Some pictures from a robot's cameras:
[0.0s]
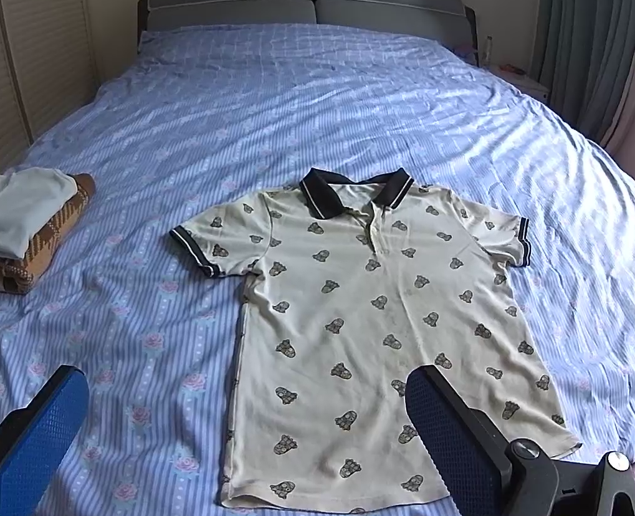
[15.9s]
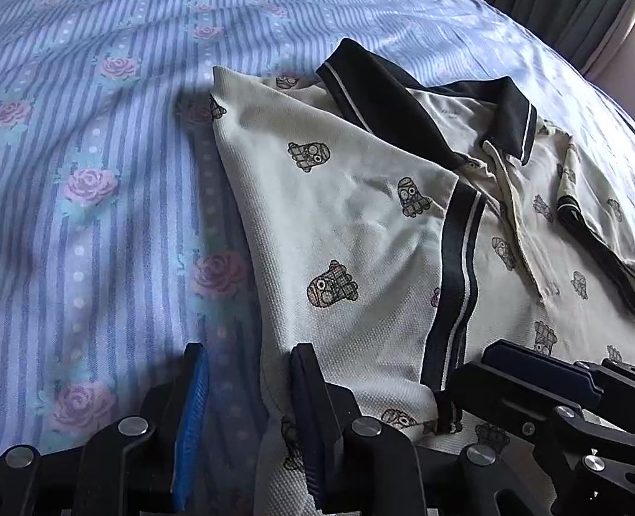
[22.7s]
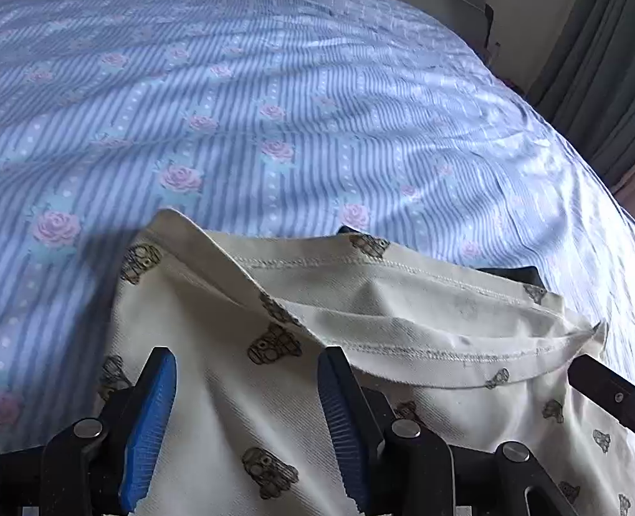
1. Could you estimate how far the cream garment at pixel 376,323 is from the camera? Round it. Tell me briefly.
I'd say 6 inches.
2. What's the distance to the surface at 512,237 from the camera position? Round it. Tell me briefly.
It's about 12 inches away.
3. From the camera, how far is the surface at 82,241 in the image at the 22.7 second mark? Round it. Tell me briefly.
Estimated at 6 inches.
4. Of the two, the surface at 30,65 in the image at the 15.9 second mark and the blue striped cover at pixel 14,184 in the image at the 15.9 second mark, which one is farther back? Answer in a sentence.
That's the surface at 30,65 in the image at the 15.9 second mark.
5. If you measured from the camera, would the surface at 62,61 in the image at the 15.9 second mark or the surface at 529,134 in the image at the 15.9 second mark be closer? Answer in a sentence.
The closer one is the surface at 62,61 in the image at the 15.9 second mark.
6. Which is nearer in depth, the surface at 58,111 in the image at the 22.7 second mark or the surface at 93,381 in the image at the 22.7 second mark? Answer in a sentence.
It looks like the surface at 93,381 in the image at the 22.7 second mark is nearer.
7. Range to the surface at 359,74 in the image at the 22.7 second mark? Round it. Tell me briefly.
Maybe 17 inches.
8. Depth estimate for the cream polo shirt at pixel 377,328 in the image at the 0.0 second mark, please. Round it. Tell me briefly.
Estimated at 17 inches.
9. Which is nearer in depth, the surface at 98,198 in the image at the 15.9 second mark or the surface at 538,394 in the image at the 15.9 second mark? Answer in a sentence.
The surface at 538,394 in the image at the 15.9 second mark is in front.
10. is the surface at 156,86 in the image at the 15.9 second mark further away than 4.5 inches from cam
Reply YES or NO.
YES
